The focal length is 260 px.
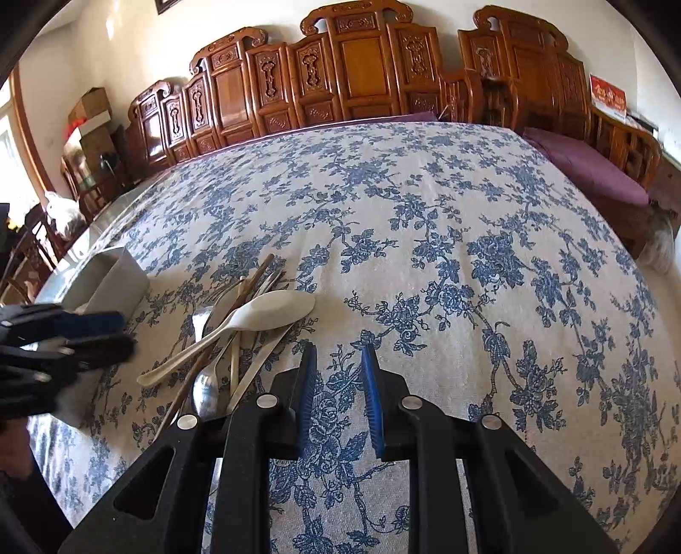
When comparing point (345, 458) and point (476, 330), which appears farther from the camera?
point (476, 330)

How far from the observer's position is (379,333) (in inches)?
6.36

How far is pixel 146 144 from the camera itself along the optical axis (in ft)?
4.18

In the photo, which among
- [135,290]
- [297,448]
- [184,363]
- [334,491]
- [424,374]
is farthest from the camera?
[135,290]

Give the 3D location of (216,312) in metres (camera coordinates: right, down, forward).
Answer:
(-0.093, 0.019, 0.185)

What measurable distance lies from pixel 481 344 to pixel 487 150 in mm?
362

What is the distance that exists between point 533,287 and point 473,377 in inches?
3.60

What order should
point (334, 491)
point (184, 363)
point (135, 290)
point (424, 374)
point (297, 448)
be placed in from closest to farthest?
point (297, 448)
point (334, 491)
point (424, 374)
point (184, 363)
point (135, 290)

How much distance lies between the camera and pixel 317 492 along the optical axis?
0.336 feet

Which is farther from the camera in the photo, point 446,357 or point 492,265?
point 492,265

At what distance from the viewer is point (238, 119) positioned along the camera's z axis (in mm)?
1110

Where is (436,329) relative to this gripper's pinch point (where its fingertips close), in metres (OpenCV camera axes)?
(0.060, -0.011, 0.026)

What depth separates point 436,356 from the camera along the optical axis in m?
0.14

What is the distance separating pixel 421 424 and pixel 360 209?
22.8 centimetres

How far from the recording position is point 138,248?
1.075 ft

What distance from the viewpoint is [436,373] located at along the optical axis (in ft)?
0.45

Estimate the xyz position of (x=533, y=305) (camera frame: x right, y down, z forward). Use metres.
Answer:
(0.138, 0.013, 0.148)

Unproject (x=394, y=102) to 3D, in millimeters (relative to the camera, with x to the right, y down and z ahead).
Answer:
(245, -820, 931)

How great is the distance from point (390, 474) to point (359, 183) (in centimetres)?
29.4

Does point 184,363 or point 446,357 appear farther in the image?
point 184,363

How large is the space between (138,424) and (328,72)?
4.378ft

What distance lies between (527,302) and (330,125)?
1.11m

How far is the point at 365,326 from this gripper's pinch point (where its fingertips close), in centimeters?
4.3

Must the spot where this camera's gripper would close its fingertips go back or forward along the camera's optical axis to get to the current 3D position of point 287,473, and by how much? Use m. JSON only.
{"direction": "back", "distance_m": 0.018}

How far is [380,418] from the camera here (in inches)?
2.94

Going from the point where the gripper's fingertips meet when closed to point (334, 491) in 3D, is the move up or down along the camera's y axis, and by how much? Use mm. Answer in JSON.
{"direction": "down", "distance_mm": 65}

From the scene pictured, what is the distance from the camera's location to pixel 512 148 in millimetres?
342
